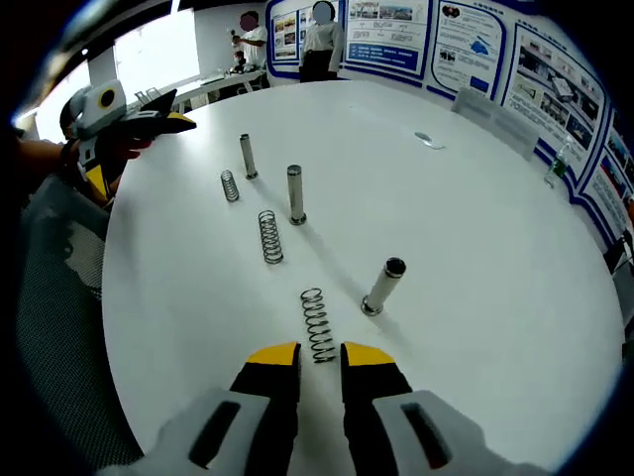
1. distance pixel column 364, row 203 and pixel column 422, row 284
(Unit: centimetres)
About 10.3 cm
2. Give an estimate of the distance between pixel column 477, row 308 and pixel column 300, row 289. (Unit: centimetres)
About 15.8 cm
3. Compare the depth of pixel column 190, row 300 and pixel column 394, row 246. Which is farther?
Pixel column 394, row 246
